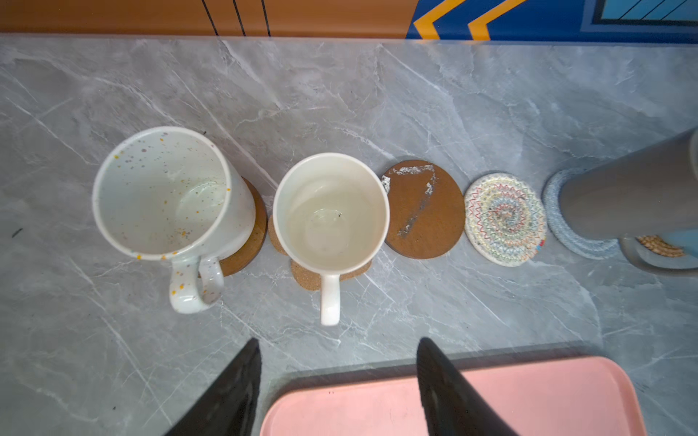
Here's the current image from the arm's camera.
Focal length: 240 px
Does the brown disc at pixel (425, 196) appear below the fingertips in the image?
No
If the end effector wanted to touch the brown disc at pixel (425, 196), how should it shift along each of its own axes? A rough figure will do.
Right by 4 in; down by 1 in; forward by 8 in
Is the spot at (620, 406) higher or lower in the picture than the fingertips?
Lower
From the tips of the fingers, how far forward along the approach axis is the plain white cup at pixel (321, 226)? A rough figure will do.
7 in
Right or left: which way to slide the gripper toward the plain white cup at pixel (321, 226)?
Left
